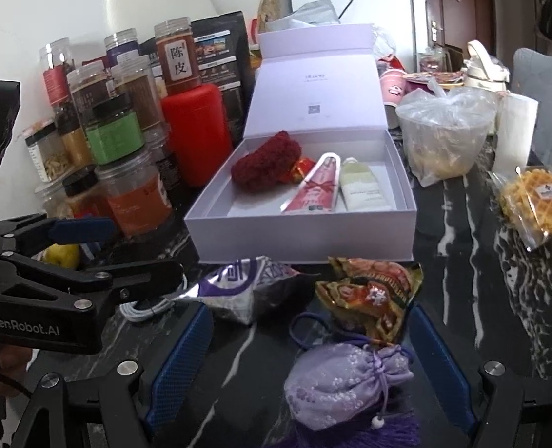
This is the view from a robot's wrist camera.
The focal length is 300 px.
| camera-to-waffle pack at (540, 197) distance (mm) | 222 |
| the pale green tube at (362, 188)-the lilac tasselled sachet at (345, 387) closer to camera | lilac tasselled sachet |
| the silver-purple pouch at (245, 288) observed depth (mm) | 244 |
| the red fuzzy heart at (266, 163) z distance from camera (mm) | 379 |
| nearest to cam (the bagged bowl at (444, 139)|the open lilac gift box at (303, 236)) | open lilac gift box |
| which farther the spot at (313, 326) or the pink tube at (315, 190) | pink tube at (315, 190) |
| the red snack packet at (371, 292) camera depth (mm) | 191 |
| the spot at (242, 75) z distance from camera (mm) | 500 |
